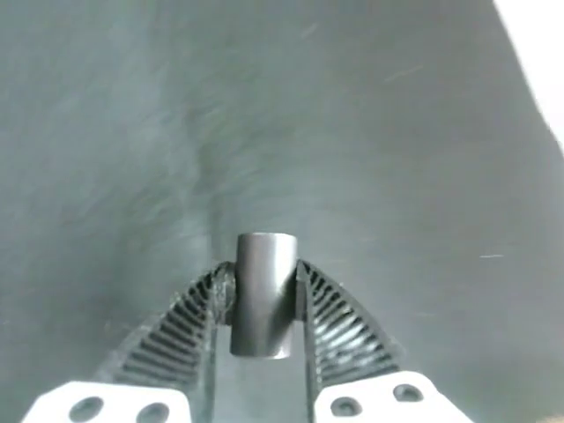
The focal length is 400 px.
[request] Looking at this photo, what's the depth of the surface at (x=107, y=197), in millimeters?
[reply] Roughly 185 millimeters.
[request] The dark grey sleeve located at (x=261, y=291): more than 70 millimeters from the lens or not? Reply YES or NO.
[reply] YES.
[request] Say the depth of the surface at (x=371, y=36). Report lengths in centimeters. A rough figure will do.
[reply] Roughly 31 centimeters.
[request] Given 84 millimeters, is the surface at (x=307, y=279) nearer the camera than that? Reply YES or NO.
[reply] NO.
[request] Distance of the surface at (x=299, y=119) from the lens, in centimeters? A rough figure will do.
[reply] Roughly 25 centimeters.
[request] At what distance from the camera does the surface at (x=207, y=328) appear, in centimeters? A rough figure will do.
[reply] Roughly 10 centimeters.
